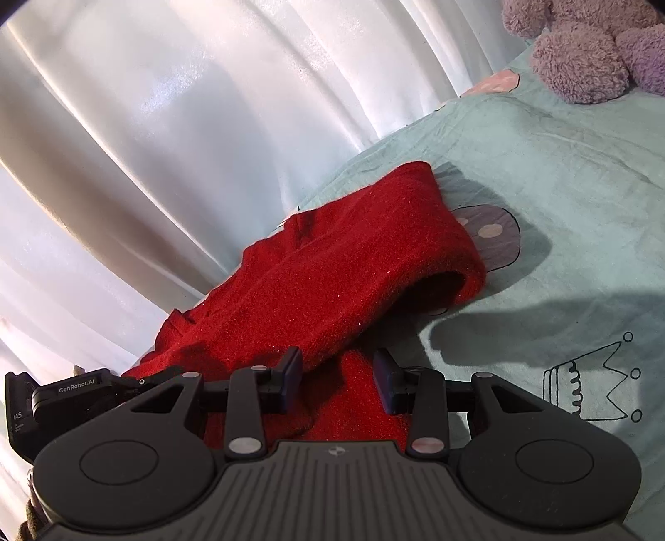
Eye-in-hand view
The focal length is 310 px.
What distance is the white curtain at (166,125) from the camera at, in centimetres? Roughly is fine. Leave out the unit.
35

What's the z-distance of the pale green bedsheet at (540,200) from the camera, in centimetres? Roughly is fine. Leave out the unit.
18

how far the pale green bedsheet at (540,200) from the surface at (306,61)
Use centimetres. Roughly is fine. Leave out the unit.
35

